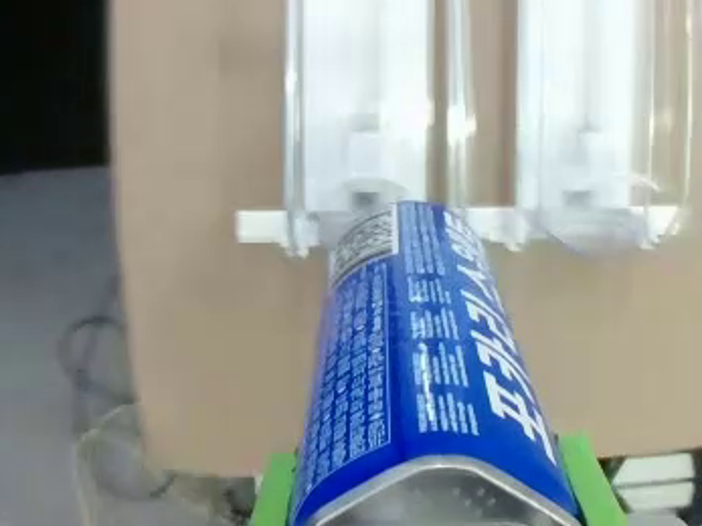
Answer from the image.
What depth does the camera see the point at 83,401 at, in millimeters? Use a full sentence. The depth of the point at 83,401 is 1390 millimeters.
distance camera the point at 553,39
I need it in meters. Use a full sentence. The estimated depth of the point at 553,39 from the camera is 0.37 meters.
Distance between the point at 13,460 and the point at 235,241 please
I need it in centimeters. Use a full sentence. Measured in 3D, the distance from the point at 13,460 to the point at 235,241 is 129 centimeters.
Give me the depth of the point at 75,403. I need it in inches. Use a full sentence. Looking through the camera, the point at 75,403 is about 55 inches away.
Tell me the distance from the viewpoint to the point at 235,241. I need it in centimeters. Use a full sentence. The distance between the lens and the point at 235,241 is 40 centimeters.
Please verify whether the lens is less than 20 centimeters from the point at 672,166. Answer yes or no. No
